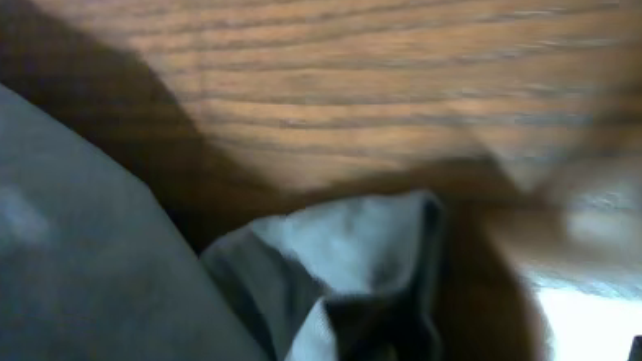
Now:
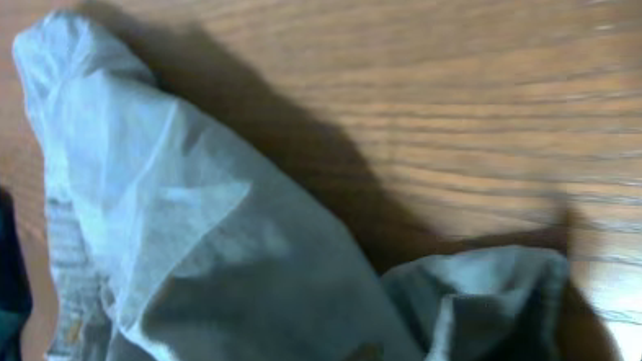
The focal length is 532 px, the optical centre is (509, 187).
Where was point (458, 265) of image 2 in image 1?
[299, 227]
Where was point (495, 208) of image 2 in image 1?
[343, 145]
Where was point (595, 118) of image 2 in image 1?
[460, 3]
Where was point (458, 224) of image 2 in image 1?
[299, 173]
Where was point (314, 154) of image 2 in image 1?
[108, 94]
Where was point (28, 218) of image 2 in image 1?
out of view
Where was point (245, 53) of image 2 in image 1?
out of view
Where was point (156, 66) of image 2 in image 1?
out of view
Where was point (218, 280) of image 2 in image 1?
out of view
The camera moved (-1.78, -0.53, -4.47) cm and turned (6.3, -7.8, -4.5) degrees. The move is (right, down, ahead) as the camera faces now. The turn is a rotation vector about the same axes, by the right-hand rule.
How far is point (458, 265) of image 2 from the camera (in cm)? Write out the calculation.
In image 1: (299, 227)
Lens distortion: small
Corrected for the turn = (299, 227) rotated by (-6.3, 7.8, 4.5) degrees = (372, 270)
Parallax in x = 372 - 458 = -86 px
Pixels from centre = 372 - 509 = -137 px
Depth = (focal length * move right - pixels from centre * move ahead) / parallax = (532 * (-1.78) - (-137) * (-4.47)) / (-86) = (-946.96 - 612.39) / (-86) = -1559.35 / (-86) = 18.1 cm
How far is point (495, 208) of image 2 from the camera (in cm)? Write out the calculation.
In image 1: (343, 145)
Lens distortion: small
Corrected for the turn = (343, 145) rotated by (-6.3, 7.8, 4.5) degrees = (422, 194)
Parallax in x = 422 - 495 = -73 px
Pixels from centre = 422 - 509 = -87 px
Depth = (focal length * move right - pixels from centre * move ahead) / parallax = (532 * (-1.78) - (-87) * (-4.47)) / (-73) = (-946.96 - 388.89) / (-73) = -1335.85 / (-73) = 18.3 cm
